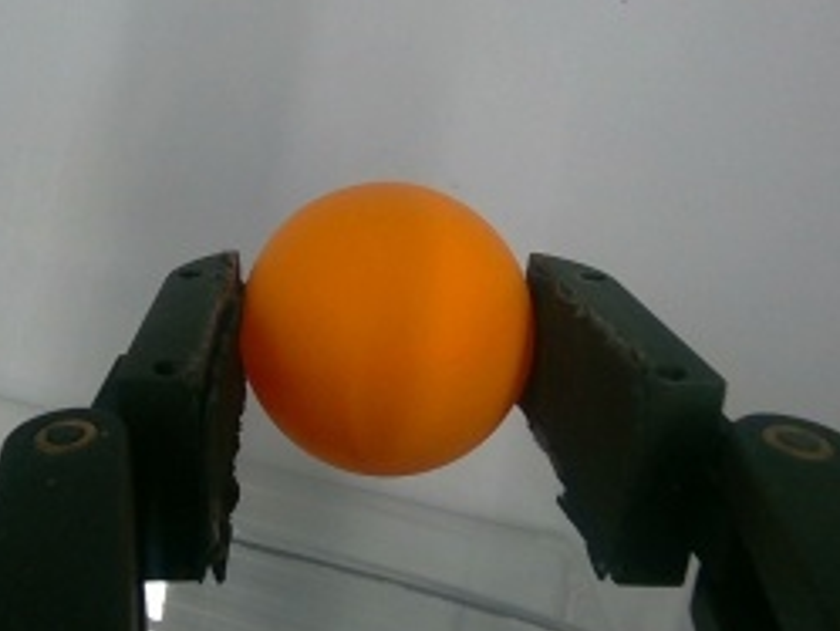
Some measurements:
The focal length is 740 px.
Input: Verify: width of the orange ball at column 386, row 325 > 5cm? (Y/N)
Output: N
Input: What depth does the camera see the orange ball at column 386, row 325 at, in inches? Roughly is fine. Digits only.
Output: 3
